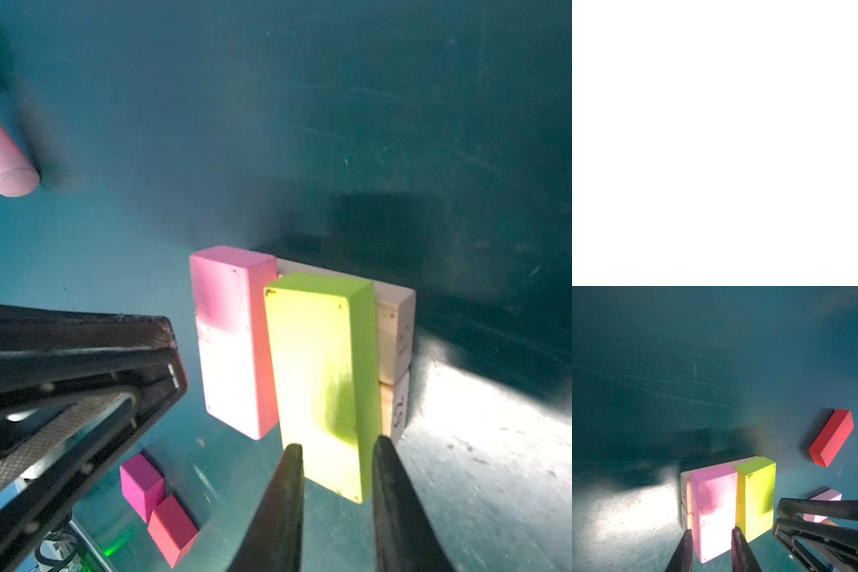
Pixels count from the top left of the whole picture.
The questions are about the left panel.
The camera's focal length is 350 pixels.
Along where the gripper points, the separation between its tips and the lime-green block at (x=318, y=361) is 13 millimeters.
